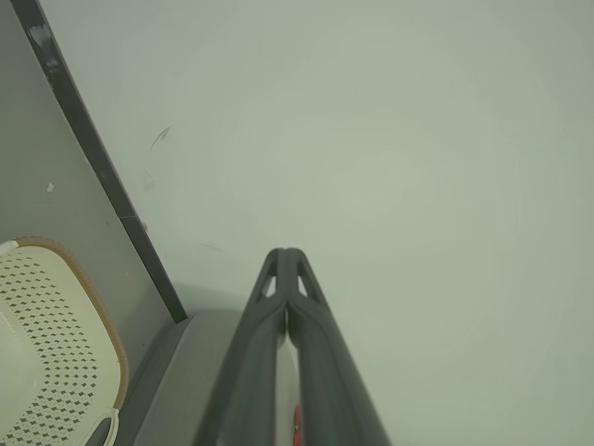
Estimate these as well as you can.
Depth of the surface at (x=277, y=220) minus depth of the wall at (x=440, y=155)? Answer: 11.5 centimetres
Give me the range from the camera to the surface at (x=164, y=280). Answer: 75.6 centimetres
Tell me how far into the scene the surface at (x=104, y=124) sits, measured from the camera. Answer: 54.7 centimetres
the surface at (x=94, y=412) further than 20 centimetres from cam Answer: Yes
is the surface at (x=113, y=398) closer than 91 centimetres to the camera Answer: Yes
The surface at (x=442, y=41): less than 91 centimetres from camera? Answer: Yes
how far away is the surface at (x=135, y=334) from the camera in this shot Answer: 68.5 centimetres
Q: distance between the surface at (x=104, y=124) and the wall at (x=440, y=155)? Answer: 59.7 centimetres
